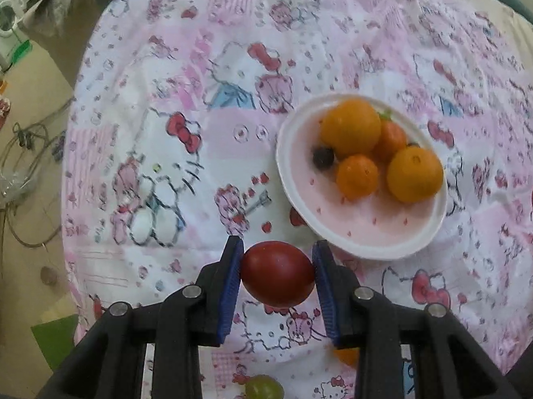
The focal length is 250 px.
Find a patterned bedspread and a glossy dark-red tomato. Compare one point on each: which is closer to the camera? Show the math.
Patterned bedspread: pixel (195, 45), depth ≈ 29.4 cm
Glossy dark-red tomato: pixel (278, 273), depth ≈ 10.2 cm
Depths: 10.2 < 29.4
Closer: glossy dark-red tomato
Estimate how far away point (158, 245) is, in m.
0.187
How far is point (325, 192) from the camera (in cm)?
24.5
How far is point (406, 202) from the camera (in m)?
0.227
